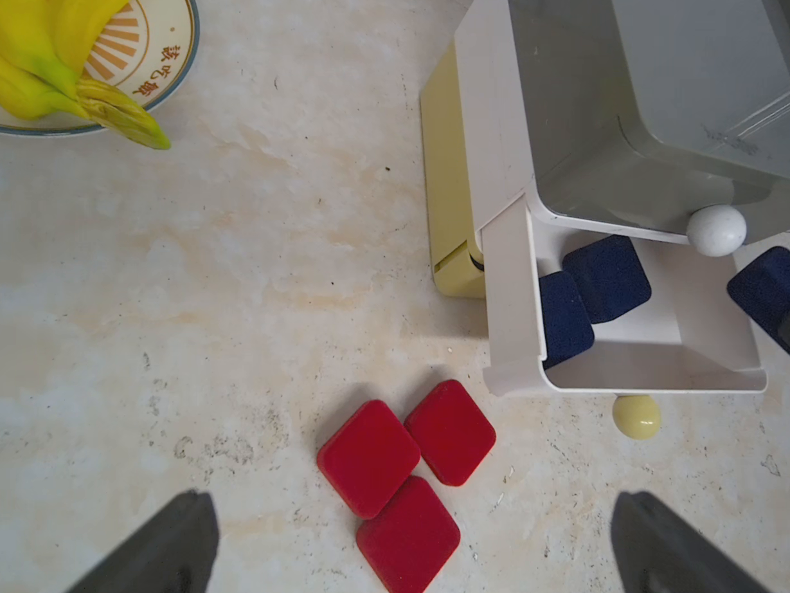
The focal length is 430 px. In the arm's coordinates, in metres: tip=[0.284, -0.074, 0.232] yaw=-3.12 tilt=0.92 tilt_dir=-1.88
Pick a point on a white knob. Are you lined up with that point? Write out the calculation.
White knob: at (718, 224)
Where the gripper would land, going straight down: (271, 465)
Error right in the picture ≈ 0.207 m
Error up in the picture ≈ 0.119 m
Picture right, in the arm's axes = (cos(yaw), sin(yaw)) = (cos(-3.12), sin(-3.12)) = (-1.000, -0.022)
Picture up, in the arm's axes = (-sin(yaw), cos(yaw)) = (0.022, -1.000)
Move = error right × picture right + error up × picture up = 0.207 × (-1.000, -0.022) + 0.119 × (0.022, -1.000) = (-0.204, -0.124) m
Goal = tip + move = (0.284, -0.074) + (-0.204, -0.124) = (0.080, -0.198) m
Length of the move = √((-0.204)² + (-0.124)²) = 0.239 m
Lined up (within 0.02 m)? 0.239 ≥ 0.02, so no
